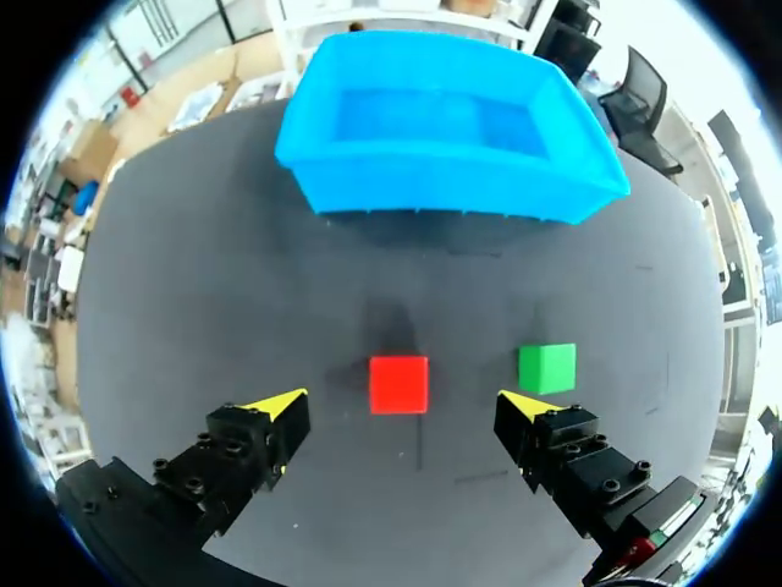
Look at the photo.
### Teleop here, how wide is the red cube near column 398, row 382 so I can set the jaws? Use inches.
around 1.2 inches

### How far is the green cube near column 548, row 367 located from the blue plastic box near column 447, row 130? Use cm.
around 20.6 centimeters

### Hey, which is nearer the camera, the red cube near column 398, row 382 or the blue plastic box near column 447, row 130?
the red cube

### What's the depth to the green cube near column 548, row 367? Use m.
around 0.136 meters

